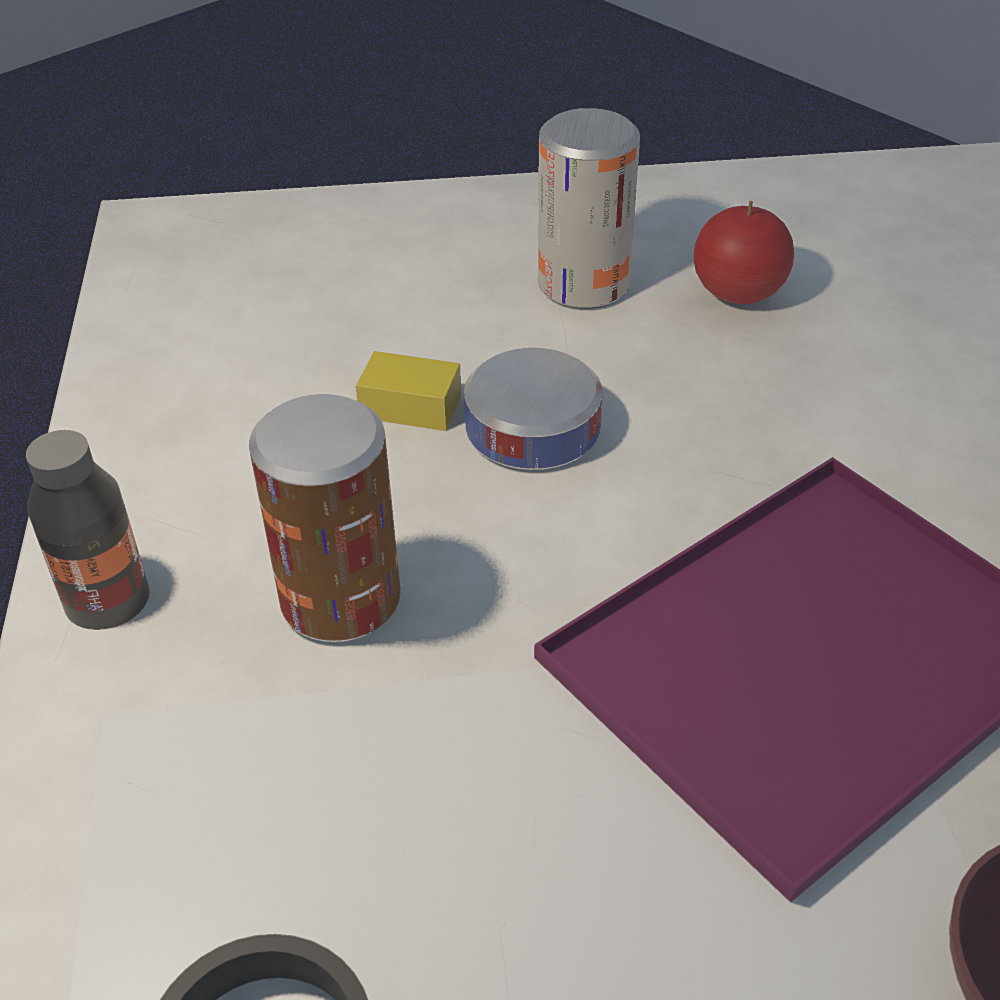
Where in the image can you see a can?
(533, 408)

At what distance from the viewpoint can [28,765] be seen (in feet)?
2.059

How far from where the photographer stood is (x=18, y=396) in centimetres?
230.1

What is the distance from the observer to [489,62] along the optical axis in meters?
3.259

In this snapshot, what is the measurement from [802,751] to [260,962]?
0.272 m

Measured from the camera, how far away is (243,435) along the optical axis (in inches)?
31.71

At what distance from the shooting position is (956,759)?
24.29 inches

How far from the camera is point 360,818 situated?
1.979 feet

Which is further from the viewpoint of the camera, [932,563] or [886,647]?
[932,563]

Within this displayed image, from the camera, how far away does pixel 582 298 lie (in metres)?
0.889

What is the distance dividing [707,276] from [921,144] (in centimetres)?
230.2

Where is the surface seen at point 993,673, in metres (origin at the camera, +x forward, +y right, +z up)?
(0.657, 0.253, -0.089)

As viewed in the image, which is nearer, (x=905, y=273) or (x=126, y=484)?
(x=126, y=484)

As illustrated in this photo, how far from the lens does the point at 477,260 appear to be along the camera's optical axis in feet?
3.104

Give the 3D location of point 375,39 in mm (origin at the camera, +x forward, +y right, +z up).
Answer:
(3367, -328, 1212)

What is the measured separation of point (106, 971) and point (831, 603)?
404 millimetres

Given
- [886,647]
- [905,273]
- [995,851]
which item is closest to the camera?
[995,851]

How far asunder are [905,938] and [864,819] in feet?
0.190
